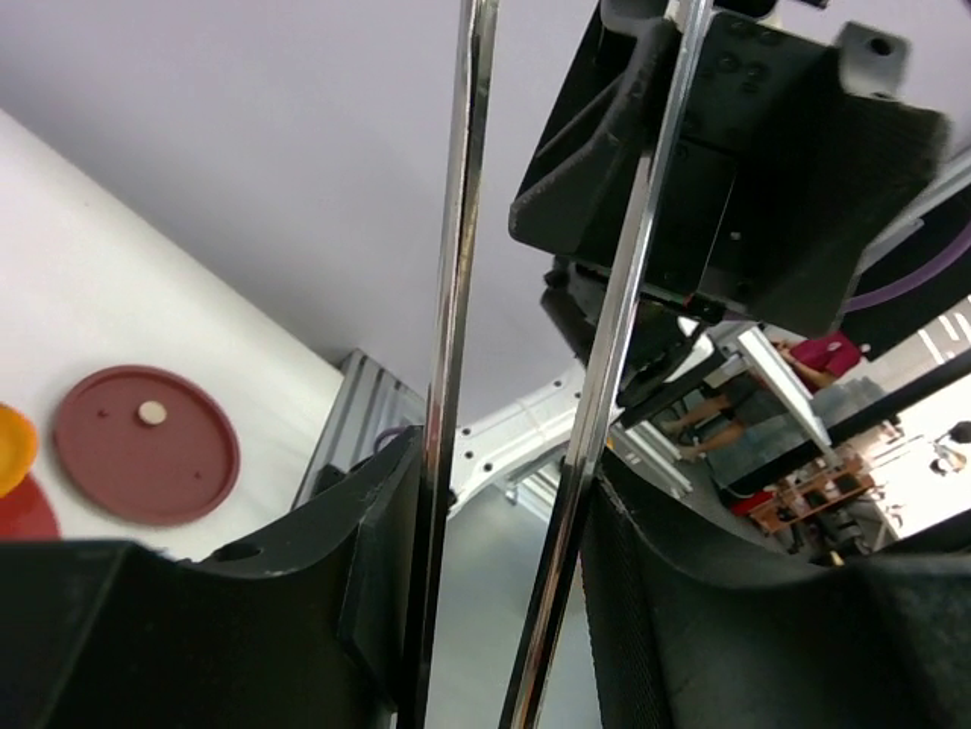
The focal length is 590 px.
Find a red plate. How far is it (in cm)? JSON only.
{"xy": [160, 467], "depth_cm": 47.9}
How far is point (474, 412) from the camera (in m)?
0.877
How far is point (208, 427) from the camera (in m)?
0.538
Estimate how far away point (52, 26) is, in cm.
57.9
